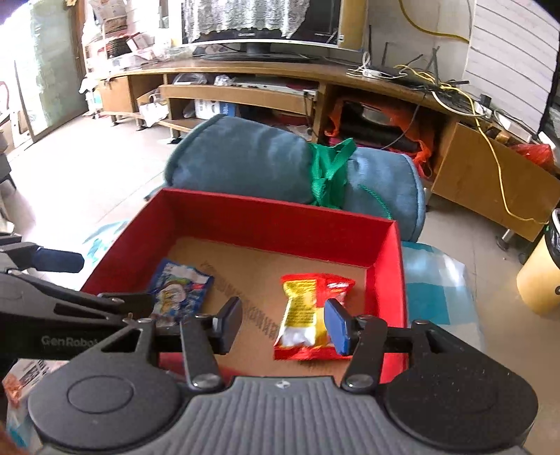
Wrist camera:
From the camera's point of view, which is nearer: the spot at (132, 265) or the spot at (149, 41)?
spot at (132, 265)
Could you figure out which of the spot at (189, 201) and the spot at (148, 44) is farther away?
spot at (148, 44)
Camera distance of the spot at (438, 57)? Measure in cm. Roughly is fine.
66
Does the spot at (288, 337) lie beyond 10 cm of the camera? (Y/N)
Y
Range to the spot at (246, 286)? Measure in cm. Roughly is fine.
28
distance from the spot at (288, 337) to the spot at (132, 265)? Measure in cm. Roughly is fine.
19
